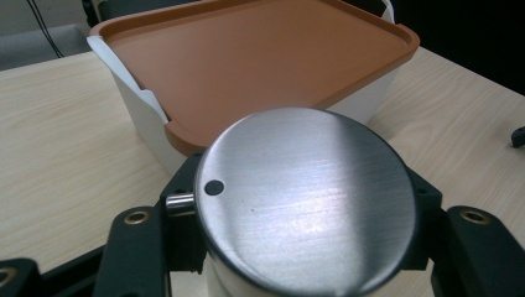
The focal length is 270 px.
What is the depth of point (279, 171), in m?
0.073
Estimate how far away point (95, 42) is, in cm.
15.9
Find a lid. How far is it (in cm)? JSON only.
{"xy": [305, 198], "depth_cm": 6.7}
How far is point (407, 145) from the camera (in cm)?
29.7
